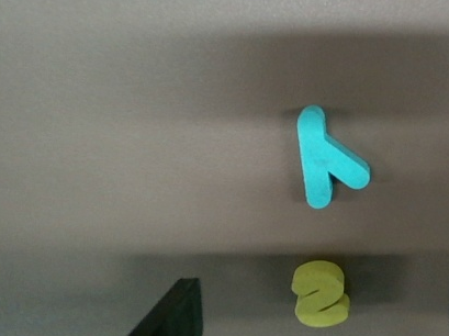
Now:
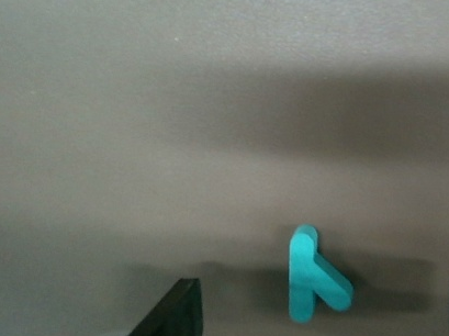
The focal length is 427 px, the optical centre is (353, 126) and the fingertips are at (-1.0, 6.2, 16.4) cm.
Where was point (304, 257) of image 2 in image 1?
[315, 137]
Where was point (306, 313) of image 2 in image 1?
[324, 197]
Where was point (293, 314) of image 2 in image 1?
[311, 200]
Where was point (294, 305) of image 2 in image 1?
[311, 190]
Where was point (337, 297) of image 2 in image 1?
[354, 173]
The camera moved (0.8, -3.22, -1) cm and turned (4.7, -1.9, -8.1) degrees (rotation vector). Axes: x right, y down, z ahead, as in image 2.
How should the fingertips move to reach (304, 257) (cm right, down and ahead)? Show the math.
Same point in image 1: (315, 137)
Lens distortion: small
Without the rotation = (315, 137) rotated by (-4.7, 1.9, 8.1) degrees = (325, 168)
Parallax in y = 168 - 257 = -89 px
Pixels from centre = 168 - 126 = 42 px
Depth = (focal length · move down - pixels from centre · move ahead) / parallax = (427 · (-3.22) - 42 · (-1)) / (-89) = (-1374.94 - (-42)) / (-89) = -1332.94 / (-89) = 15.0 cm
Right of the camera = (x - centre x) · depth / focal length = (304 - 353) · 15.0 / 427 = -1.7 cm
Down from the camera = (y - centre y) · depth / focal length = (257 - 126) · 15.0 / 427 = 4.6 cm
Offset = (right, down, depth) - fingertips = (-1.7, 4.6, 15.0) - (-1.0, 6.2, 16.4) = (-0.7, -1.6, -1.4) cm
Would the fingertips close on that exact spot? maybe
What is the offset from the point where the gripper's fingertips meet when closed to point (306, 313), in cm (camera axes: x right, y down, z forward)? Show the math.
Same point in image 1: (324, 197)
Lens distortion: small
Without the rotation = (324, 197) rotated by (-4.7, 1.9, 8.1) degrees = (325, 229)
Parallax in y = 229 - 313 = -84 px
Pixels from centre = 229 - 126 = 103 px
Depth = (focal length · move down - pixels from centre · move ahead) / parallax = (427 · (-3.22) - 103 · (-1)) / (-84) = (-1374.94 - (-103)) / (-84) = -1271.94 / (-84) = 15.1 cm
Right of the camera = (x - centre x) · depth / focal length = (306 - 353) · 15.1 / 427 = -1.7 cm
Down from the camera = (y - centre y) · depth / focal length = (313 - 126) · 15.1 / 427 = 6.6 cm
Offset = (right, down, depth) - fingertips = (-1.7, 6.6, 15.1) - (-1.0, 6.2, 16.4) = (-0.7, 0.4, -1.3) cm
Would the fingertips close on that exact spot? yes
